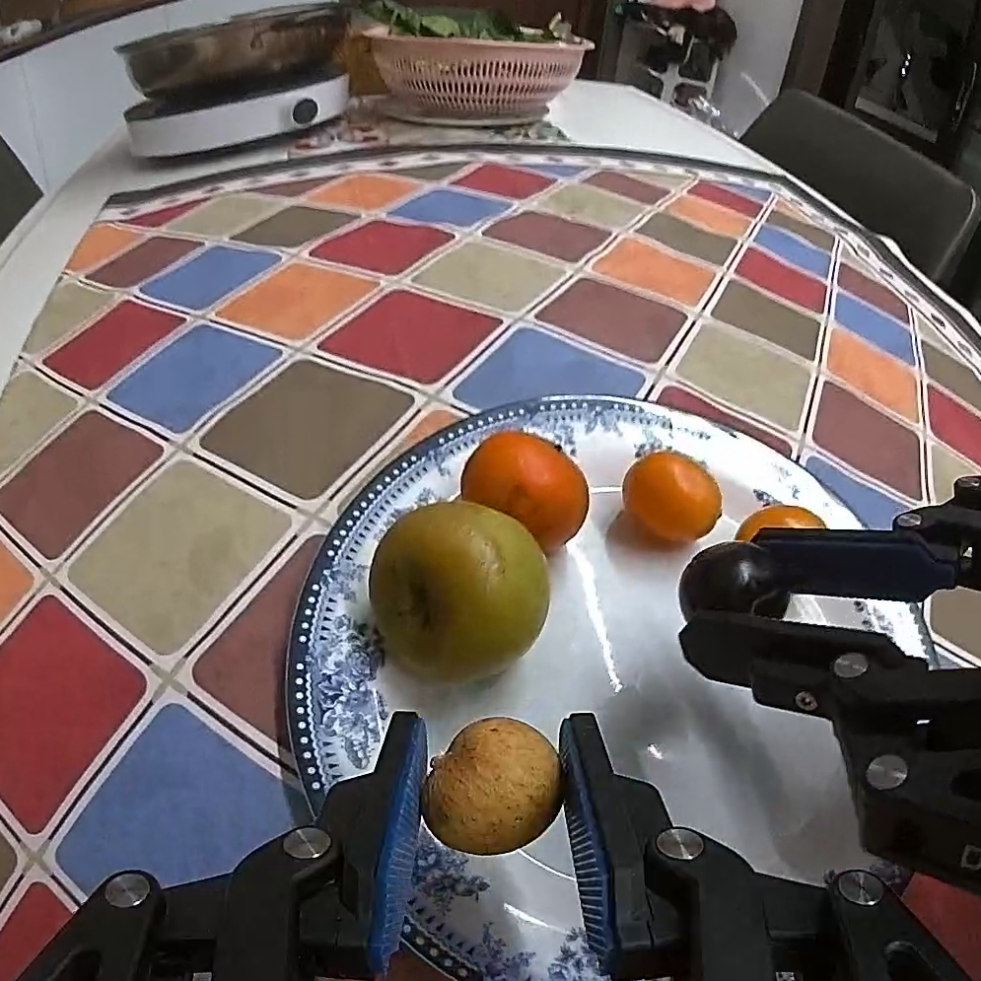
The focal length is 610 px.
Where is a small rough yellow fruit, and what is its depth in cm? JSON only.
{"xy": [494, 786], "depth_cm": 9.8}
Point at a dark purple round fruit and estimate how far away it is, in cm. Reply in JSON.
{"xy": [725, 581], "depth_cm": 14.1}
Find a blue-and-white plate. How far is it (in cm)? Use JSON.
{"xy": [341, 697], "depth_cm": 16.0}
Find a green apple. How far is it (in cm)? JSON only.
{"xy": [456, 591], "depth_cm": 14.5}
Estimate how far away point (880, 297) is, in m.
0.376
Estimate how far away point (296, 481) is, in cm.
21.6
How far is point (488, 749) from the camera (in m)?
0.102
